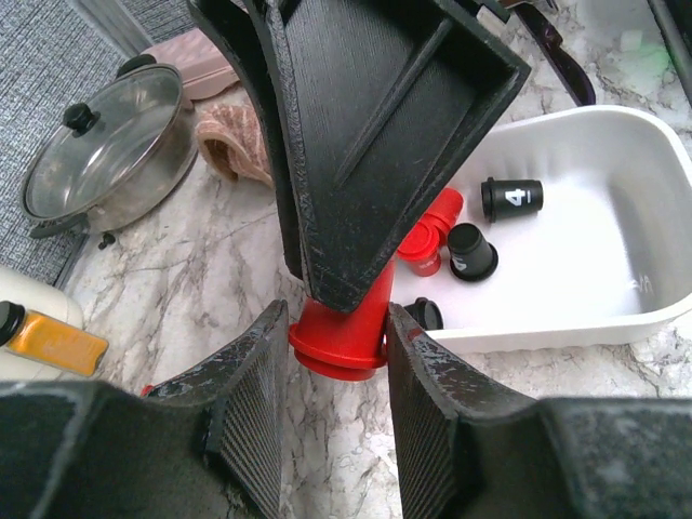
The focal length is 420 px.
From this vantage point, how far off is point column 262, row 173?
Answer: 0.446 meters.
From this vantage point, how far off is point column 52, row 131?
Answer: 0.640 meters.
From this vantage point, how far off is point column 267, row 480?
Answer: 0.095 meters.
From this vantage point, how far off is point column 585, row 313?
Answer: 0.285 meters.
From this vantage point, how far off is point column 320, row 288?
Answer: 0.122 meters.
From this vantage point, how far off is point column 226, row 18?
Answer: 0.115 meters.
